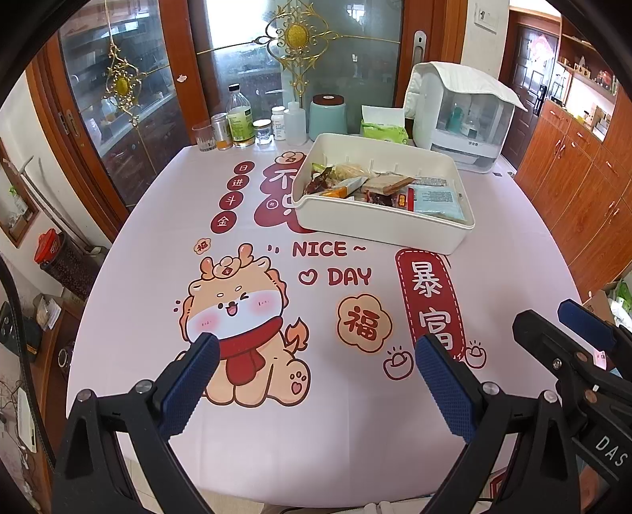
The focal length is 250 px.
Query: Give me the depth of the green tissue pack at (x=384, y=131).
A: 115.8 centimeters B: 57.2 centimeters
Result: B: 57.2 centimeters
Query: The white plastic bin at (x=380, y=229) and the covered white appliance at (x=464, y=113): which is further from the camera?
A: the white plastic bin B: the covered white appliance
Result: B: the covered white appliance
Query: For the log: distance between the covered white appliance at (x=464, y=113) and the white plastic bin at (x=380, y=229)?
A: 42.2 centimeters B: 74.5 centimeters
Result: A: 42.2 centimeters
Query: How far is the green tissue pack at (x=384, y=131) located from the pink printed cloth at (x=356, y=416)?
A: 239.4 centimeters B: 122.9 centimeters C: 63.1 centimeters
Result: C: 63.1 centimeters
